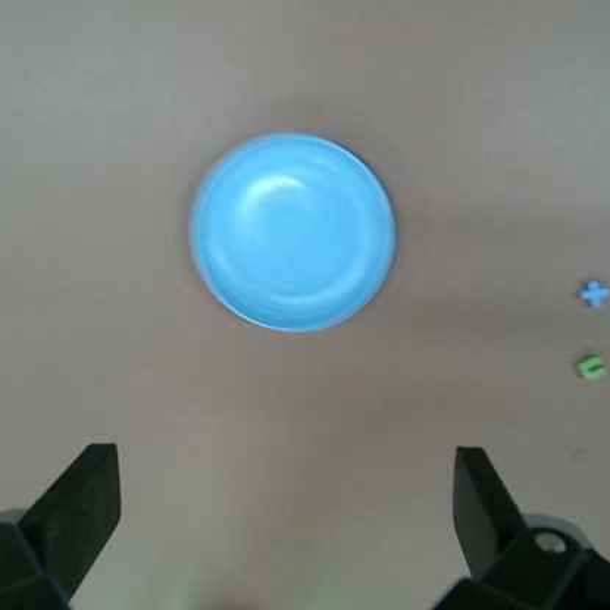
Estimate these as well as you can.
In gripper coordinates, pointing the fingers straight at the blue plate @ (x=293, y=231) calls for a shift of 2.0 centimeters left and 5.8 centimeters up.
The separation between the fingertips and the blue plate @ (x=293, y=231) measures 43.8 centimeters.
